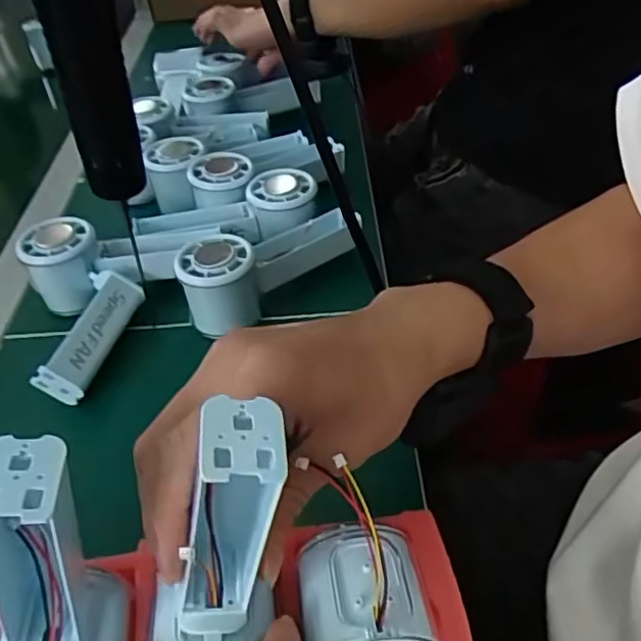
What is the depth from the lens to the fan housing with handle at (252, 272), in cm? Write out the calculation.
Edge pixels: (186, 299), (352, 240)
Actual size parallel to the image plane ≈ 13.6 cm
Apparent size = √((352 − 186)² + (299 − 240)²) = 176 px
Focal length ≈ 630 px
Depth = focal length × actual size ÷ apparent size = 630 × 13.6 ÷ 176 = 48.7 cm
